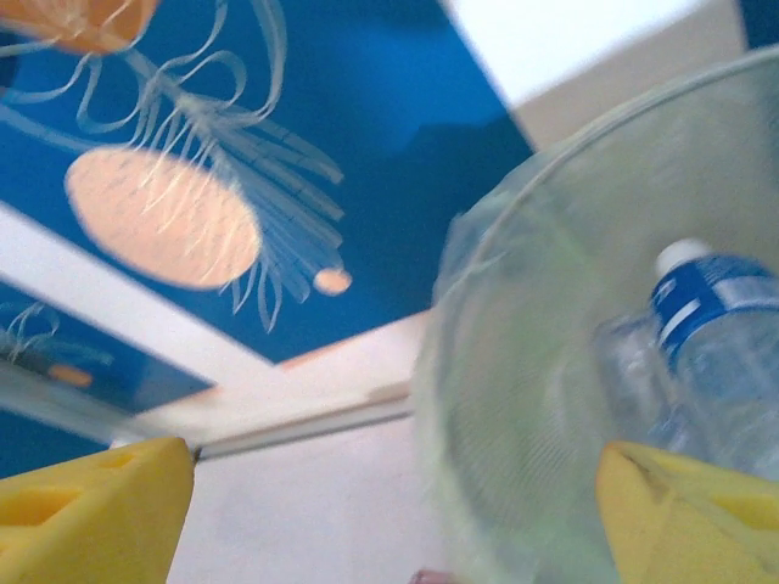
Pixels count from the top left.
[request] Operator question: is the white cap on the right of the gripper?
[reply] yes
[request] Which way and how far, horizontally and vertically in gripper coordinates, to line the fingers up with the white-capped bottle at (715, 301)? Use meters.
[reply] right 0.160m, down 0.038m
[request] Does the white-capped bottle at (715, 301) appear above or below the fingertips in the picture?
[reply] above
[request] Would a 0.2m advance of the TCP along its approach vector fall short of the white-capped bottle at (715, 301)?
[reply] no
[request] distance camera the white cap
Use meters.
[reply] 0.287m
